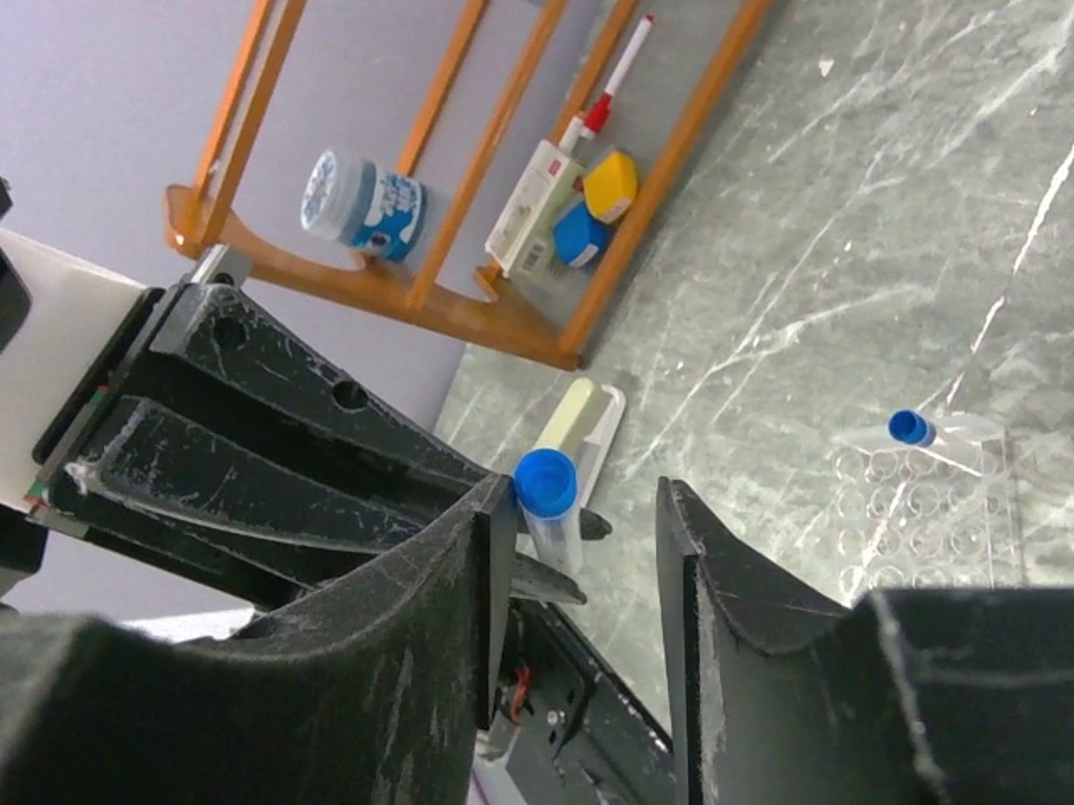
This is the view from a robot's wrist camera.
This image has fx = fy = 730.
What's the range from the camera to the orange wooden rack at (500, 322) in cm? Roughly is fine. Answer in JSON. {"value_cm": 59}
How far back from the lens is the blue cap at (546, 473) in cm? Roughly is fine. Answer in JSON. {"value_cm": 15}
